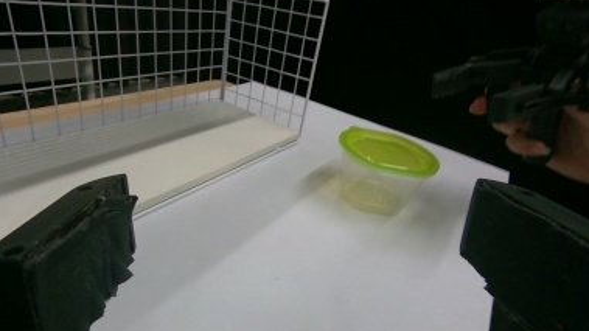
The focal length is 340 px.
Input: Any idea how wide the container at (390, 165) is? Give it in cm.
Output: Looks like 8.0 cm.
